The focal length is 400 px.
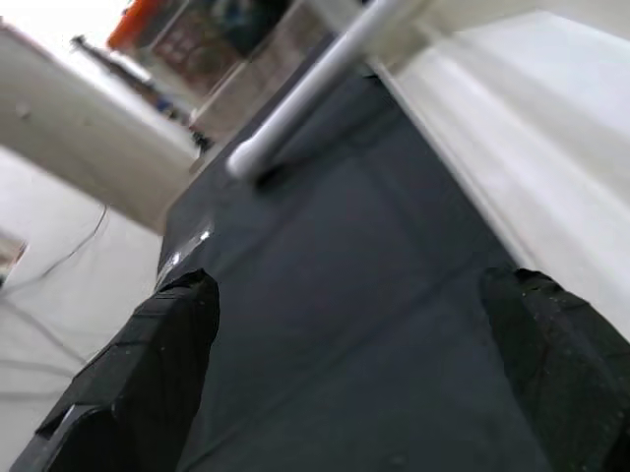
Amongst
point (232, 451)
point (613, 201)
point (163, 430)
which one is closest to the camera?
point (163, 430)

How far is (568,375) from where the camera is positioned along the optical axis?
0.07 metres

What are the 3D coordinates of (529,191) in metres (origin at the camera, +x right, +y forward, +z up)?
(0.106, 0.196, 0.020)

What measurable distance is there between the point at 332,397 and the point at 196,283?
0.631 ft

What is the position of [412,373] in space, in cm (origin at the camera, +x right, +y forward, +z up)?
(5.5, 22.3, -8.0)

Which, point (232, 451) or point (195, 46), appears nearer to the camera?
point (232, 451)

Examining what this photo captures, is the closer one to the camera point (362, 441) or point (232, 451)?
point (362, 441)

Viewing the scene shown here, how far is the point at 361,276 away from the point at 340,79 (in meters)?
0.24

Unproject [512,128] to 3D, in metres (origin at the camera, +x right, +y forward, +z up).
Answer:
(0.112, 0.225, 0.059)

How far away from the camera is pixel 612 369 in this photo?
61 mm

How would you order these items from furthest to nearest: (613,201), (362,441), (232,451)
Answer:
(232,451) → (362,441) → (613,201)

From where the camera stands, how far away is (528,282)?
8.7 cm

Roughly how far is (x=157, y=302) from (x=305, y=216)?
1.085 ft

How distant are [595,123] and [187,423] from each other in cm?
21.5

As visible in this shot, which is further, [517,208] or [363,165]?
[363,165]

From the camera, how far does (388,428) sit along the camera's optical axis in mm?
217

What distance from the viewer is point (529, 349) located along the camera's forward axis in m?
0.08

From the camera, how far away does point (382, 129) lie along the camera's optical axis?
1.258 ft

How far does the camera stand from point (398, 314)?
25.3cm

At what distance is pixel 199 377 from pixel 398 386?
168 millimetres

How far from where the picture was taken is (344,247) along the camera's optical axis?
33.5cm

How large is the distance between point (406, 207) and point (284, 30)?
0.89 metres

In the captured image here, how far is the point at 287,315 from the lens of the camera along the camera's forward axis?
1.133 ft
